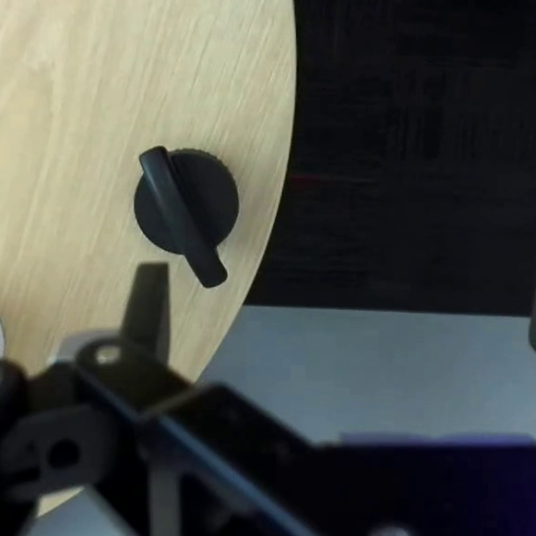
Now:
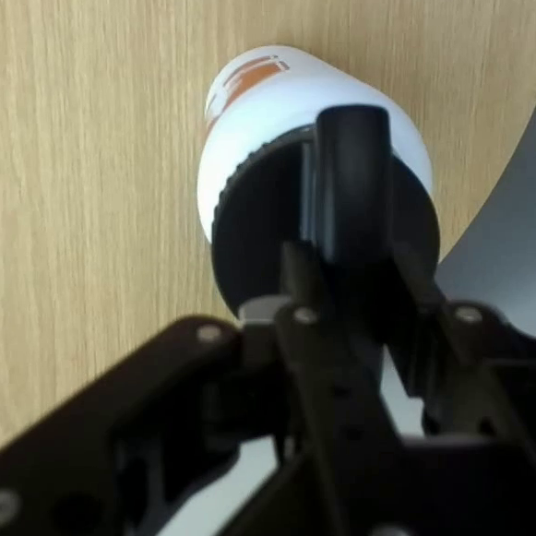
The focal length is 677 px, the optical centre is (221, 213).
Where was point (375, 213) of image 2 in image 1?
moved
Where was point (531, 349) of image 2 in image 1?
on the gripper
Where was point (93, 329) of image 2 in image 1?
out of view
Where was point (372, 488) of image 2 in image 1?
on the gripper
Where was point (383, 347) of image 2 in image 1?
on the gripper
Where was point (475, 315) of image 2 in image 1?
on the gripper
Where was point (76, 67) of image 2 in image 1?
out of view
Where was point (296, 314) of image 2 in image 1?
on the gripper
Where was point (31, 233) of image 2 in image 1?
out of view
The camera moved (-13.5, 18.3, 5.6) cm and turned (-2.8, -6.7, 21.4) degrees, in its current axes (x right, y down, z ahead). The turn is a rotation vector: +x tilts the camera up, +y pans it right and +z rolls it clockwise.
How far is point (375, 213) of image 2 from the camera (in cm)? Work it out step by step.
Same point in image 1: it moved, so can't triangulate
Estimated depth: about 15.6 cm
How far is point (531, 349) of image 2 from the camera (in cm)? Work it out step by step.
Same point in image 1: it moves with the camera, so can't triangulate
Estimated depth: about 12.1 cm
